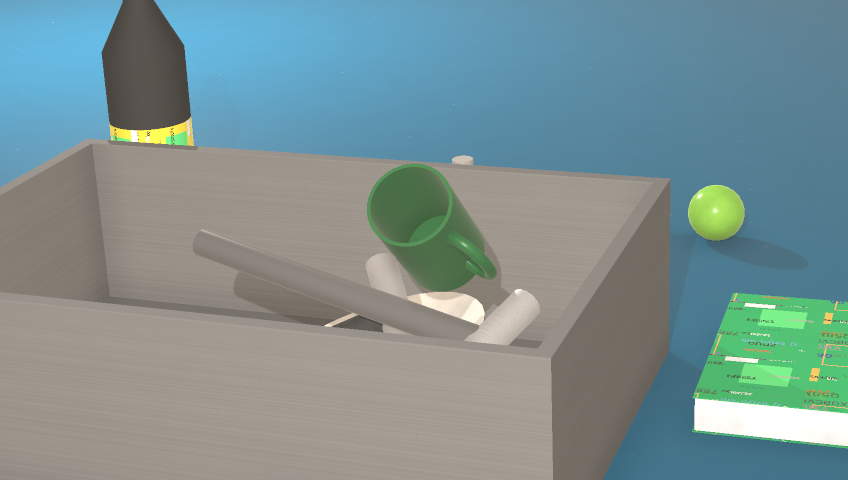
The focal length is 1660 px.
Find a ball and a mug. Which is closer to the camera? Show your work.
Ball: at (716, 212), depth ≈ 178.0 cm
Mug: at (418, 215), depth ≈ 143.5 cm
Comparison: 143.5 < 178.0
Answer: mug
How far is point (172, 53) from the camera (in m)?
1.750
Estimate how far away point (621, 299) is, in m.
1.336
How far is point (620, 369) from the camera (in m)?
1.354
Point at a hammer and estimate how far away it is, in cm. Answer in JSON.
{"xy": [367, 297], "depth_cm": 131.5}
